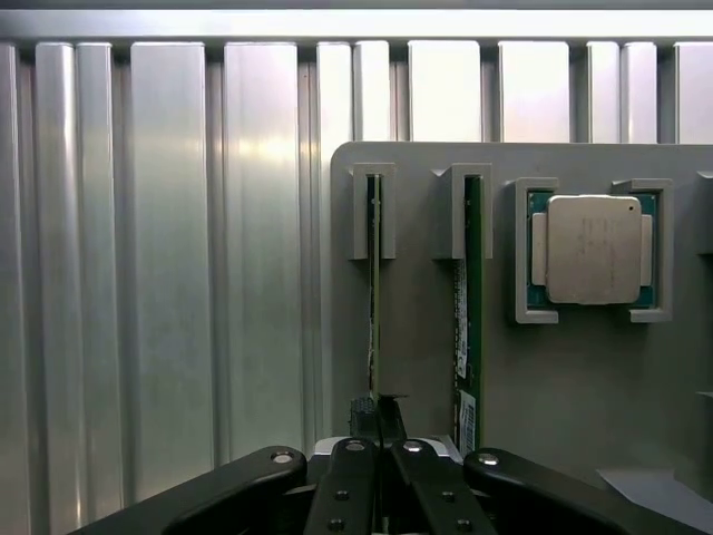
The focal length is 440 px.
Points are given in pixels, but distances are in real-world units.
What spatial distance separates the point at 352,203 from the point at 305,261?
0.106 feet

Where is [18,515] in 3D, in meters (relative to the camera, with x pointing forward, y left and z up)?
(0.188, 0.145, -0.105)

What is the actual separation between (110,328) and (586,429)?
210 mm

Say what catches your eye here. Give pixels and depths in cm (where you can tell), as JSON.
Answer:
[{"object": "grey holder", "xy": [422, 323], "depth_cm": 18.4}, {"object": "ram", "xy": [375, 302]}, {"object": "worktop", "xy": [168, 280], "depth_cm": 18.8}]

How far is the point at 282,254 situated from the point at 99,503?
13.5 cm

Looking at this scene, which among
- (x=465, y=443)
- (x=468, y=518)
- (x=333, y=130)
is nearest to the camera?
(x=468, y=518)

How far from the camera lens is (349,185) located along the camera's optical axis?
183 mm

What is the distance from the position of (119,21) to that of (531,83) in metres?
0.180

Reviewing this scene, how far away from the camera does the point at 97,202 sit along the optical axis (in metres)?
0.187

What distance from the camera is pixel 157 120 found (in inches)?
7.37

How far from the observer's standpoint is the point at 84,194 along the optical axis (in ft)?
0.612

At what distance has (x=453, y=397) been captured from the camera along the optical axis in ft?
0.604

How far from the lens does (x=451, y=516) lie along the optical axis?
76mm

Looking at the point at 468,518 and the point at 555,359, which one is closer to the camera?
the point at 468,518

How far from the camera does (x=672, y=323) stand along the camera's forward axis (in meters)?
0.188

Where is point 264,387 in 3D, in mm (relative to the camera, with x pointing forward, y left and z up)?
(190, 39, -50)

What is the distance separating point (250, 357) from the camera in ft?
0.623
